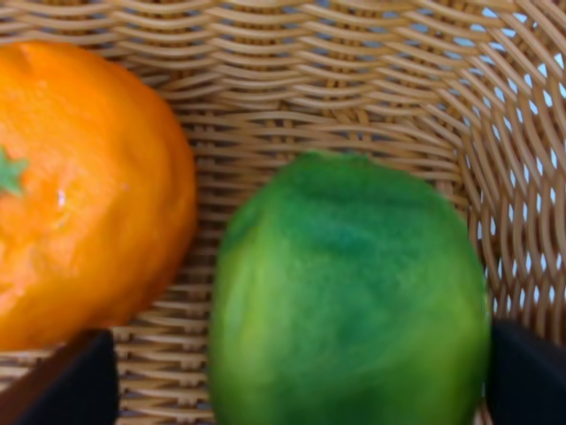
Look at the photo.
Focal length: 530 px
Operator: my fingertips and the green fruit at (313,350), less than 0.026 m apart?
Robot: Yes
